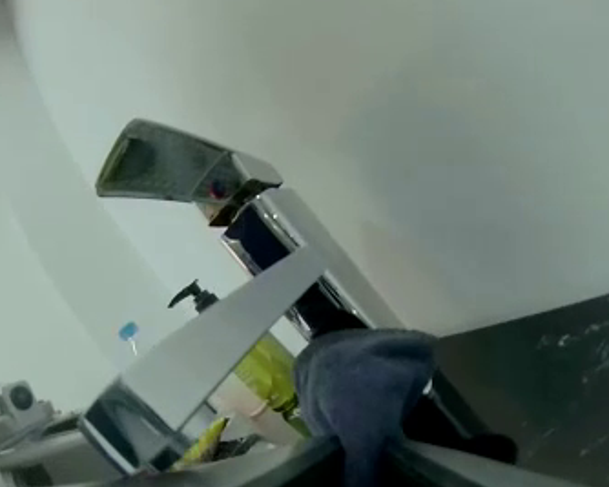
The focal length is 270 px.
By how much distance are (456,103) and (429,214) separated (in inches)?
2.46

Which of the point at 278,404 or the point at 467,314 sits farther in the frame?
the point at 278,404

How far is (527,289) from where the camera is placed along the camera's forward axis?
0.124 metres

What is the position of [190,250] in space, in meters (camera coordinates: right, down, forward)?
(-0.177, 0.007, 0.430)

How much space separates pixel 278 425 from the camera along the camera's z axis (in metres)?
0.270

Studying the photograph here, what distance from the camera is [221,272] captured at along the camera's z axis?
1.320ft

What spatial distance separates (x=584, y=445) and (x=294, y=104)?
23.6cm

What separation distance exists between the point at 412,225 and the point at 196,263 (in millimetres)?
373

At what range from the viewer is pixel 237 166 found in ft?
0.477

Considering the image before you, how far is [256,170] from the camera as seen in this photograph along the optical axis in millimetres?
152

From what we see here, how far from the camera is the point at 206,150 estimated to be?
136 mm

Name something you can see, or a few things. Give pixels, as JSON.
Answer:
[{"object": "spout", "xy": [208, 363]}, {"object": "cloth", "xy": [360, 383]}]

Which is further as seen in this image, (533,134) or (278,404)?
(278,404)

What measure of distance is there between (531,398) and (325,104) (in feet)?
0.646

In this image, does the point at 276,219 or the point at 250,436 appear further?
the point at 250,436

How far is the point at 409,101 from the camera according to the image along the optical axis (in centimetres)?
13.5

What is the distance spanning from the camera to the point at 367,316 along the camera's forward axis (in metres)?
0.128

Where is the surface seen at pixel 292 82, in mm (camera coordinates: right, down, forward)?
(-10, -105, 178)
